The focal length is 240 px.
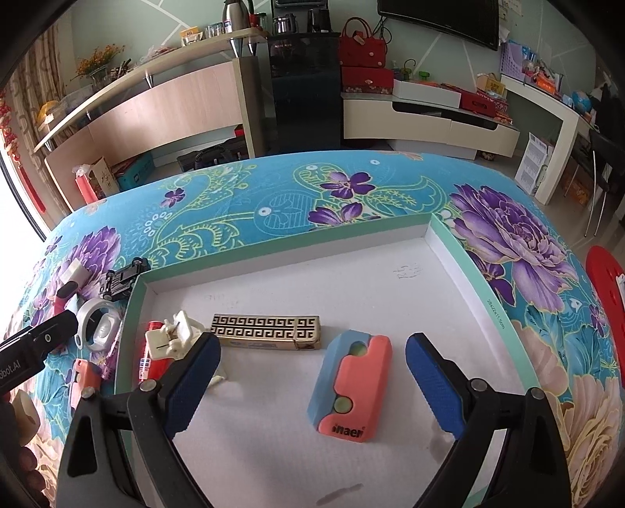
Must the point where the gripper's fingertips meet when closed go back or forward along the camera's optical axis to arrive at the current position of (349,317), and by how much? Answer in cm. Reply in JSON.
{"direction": "forward", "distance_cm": 5.0}

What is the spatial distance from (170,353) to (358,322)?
0.135 metres

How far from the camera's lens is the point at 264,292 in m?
0.200

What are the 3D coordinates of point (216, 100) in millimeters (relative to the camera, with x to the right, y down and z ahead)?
(-523, -930, 1009)

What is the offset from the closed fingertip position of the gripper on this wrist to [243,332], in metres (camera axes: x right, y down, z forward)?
(-0.048, 0.008, 0.030)

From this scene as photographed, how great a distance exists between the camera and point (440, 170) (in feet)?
0.994

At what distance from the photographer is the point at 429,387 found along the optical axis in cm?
8.0

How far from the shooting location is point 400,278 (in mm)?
198

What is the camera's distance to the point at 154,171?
137.6 centimetres

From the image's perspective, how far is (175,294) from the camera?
20.3cm

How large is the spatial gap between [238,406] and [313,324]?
0.079 metres

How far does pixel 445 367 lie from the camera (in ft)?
0.250

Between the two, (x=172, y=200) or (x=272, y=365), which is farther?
(x=172, y=200)

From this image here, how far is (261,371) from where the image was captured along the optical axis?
0.156 m

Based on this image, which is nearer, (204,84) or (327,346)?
(327,346)

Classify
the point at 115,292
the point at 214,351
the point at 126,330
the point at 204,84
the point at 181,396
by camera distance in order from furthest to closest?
the point at 204,84 → the point at 115,292 → the point at 126,330 → the point at 214,351 → the point at 181,396

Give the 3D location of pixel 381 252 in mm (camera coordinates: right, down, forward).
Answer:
(66, -16, 218)

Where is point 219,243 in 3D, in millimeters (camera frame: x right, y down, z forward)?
(-98, -27, 241)

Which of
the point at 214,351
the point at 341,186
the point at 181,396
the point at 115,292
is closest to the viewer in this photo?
the point at 181,396

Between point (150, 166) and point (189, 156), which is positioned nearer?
point (189, 156)

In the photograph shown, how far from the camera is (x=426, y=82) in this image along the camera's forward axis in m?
1.002

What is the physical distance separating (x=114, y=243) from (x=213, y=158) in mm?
814

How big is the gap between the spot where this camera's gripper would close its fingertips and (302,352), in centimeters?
4.2

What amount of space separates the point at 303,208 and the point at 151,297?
189 millimetres

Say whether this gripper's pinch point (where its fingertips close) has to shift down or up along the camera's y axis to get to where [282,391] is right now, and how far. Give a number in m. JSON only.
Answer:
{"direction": "down", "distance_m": 0.046}

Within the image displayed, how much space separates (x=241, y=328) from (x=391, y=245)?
15.5cm

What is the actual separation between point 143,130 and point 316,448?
169.4 cm
